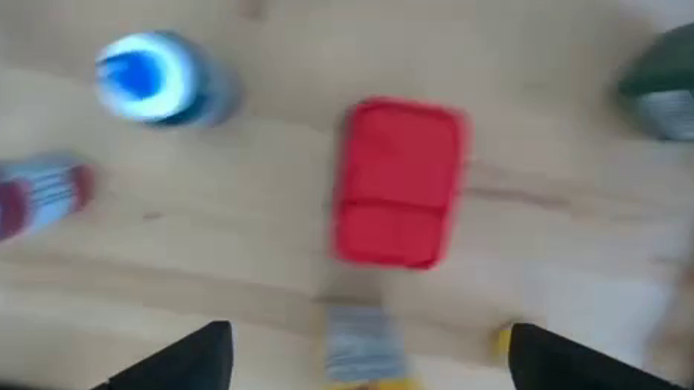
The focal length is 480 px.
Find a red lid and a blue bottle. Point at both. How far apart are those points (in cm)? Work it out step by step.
Red lid: at (403, 148), depth ≈ 18.5 cm
Blue bottle: at (165, 85), depth ≈ 16.4 cm
Gap in the image plane ≈ 8.6 cm
Depth gap = 18.5 - 16.4 = 2.1 cm
Straight-line distance = √(gap in the image plane² + depth gap²) = √(8.6² + 2.1²) = 8.9 cm
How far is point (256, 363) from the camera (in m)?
0.30
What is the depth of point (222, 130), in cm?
26.0
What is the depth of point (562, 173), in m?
0.27
